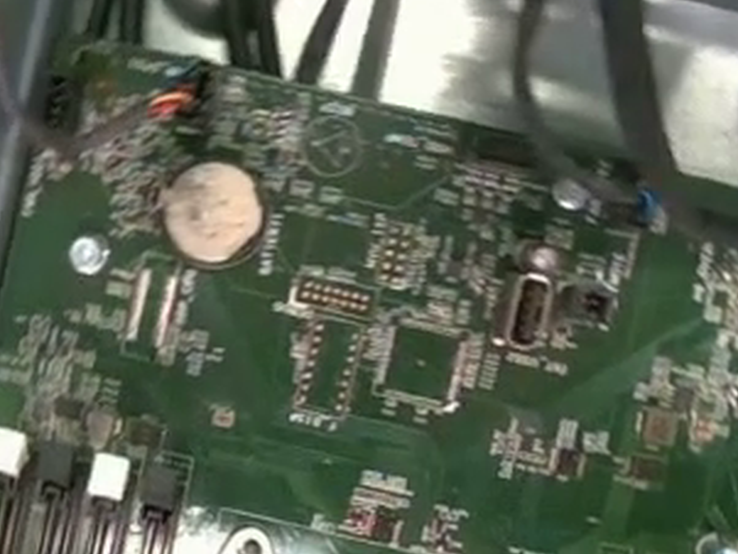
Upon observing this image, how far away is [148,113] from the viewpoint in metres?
0.18

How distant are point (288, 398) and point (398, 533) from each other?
37 millimetres

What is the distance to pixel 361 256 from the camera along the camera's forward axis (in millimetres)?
203

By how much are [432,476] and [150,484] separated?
0.06 m

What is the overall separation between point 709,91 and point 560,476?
3.62 inches

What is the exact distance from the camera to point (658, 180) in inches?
6.62

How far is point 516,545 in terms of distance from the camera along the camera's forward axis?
204 mm

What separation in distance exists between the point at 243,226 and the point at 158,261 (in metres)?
0.02

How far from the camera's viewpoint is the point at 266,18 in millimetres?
212

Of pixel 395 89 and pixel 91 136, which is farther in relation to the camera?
pixel 395 89

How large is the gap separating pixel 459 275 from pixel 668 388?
50 millimetres

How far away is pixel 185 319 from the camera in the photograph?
201 mm

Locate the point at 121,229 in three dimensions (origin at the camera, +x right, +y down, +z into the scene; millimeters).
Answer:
(-52, -10, 201)

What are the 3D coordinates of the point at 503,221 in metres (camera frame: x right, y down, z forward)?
(0.028, -0.011, 0.205)

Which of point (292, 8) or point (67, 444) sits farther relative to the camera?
point (292, 8)

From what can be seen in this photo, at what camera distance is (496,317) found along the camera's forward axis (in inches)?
7.90

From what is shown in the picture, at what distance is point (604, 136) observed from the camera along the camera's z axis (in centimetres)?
21.7

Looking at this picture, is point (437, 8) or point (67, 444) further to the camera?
point (437, 8)

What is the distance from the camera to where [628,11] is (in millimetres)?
138

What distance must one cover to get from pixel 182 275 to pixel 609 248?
8.9cm

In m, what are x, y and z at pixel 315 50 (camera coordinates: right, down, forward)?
(-0.012, -0.050, 0.215)
